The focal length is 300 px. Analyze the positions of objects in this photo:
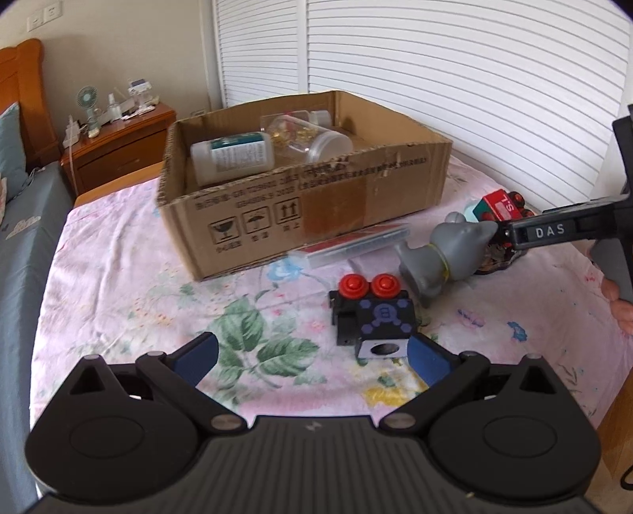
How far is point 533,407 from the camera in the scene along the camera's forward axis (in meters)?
0.053

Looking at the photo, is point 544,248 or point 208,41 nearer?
point 544,248

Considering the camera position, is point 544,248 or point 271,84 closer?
point 544,248

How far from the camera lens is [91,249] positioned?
26.2cm

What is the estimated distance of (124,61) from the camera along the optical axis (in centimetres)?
87.6

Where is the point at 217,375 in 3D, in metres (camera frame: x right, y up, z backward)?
(-0.061, -0.070, -0.172)

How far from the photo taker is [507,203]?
8.58 inches

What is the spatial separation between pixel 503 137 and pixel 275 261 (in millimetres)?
451

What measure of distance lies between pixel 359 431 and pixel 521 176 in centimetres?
53.3

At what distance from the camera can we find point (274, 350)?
0.186 m

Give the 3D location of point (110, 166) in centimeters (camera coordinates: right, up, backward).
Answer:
(-73.7, 35.9, -84.5)

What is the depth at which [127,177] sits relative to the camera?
0.377 m

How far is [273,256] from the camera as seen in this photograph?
237mm

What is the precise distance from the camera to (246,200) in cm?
19.3

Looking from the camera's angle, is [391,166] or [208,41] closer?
[391,166]

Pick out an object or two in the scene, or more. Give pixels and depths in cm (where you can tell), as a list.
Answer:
- cardboard box (316, 213): 22.6 cm
- blue bed (23, 237)
- wooden nightstand (118, 146): 82.1 cm
- grey figurine (442, 253): 19.1 cm
- clear jar (312, 138)
- flat clear case (351, 243)

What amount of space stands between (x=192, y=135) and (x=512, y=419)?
1.401ft

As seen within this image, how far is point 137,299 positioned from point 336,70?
0.695 meters
